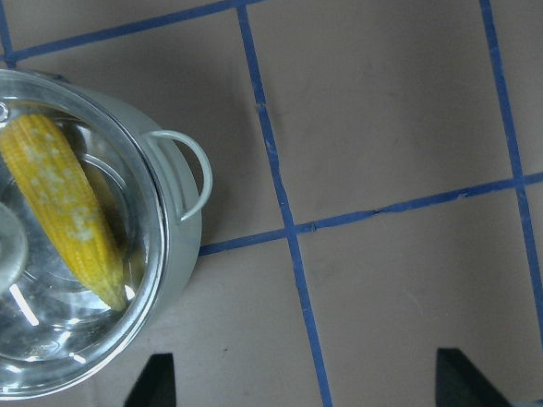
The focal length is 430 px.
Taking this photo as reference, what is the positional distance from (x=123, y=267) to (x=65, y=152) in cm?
11.1

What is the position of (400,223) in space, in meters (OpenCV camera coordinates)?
(0.132, 0.021, 0.438)

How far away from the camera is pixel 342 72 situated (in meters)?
0.428

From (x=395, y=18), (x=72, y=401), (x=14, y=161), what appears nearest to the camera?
(x=14, y=161)

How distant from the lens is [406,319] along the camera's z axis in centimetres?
44.6

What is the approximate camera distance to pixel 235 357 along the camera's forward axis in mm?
455

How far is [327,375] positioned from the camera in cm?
45.3

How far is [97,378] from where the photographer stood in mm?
461

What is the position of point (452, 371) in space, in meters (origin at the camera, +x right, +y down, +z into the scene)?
(0.056, 0.052, 0.132)

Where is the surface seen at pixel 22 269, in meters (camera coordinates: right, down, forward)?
(-0.165, 0.044, 0.283)

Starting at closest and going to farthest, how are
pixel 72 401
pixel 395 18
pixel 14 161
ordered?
pixel 14 161
pixel 395 18
pixel 72 401

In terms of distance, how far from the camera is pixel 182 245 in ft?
1.133

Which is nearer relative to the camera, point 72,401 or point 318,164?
point 318,164

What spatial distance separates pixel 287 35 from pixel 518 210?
29.4 centimetres

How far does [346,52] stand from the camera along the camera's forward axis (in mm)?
426

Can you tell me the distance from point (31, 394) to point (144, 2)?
0.366 metres

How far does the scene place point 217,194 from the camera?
441 millimetres

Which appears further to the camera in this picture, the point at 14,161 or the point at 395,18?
the point at 395,18

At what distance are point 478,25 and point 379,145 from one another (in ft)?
0.501

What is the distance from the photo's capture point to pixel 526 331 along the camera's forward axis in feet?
1.453

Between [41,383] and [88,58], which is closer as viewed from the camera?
[41,383]

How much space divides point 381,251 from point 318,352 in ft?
0.413

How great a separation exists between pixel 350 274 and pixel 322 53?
8.96 inches
